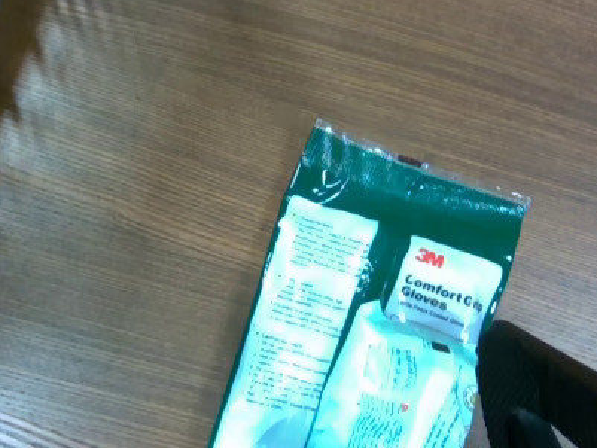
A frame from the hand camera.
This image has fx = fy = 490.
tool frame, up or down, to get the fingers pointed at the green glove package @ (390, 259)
down
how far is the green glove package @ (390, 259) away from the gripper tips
7.8 inches
